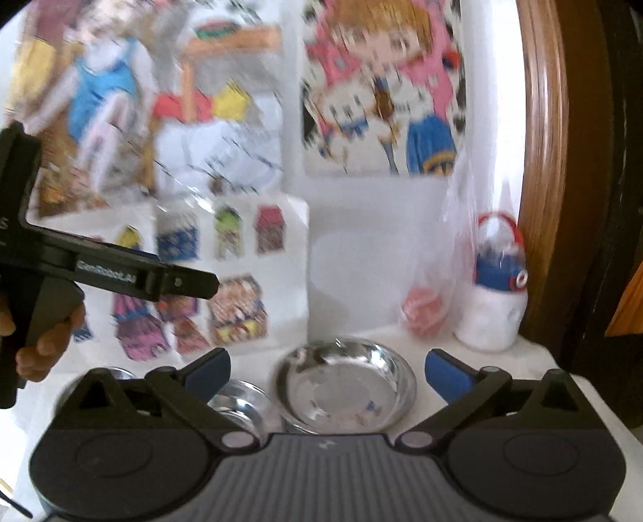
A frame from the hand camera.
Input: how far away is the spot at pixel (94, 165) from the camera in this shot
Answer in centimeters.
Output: 27.0 centimeters.
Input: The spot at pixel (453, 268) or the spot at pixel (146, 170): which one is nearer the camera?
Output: The spot at pixel (146, 170).
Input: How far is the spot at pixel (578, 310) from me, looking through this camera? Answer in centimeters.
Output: 48.3 centimeters.
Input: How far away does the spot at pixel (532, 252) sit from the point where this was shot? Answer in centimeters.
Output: 40.2 centimeters.
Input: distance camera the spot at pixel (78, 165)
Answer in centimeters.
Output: 26.1 centimeters.
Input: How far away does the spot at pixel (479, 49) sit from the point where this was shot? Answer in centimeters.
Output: 36.4 centimeters.
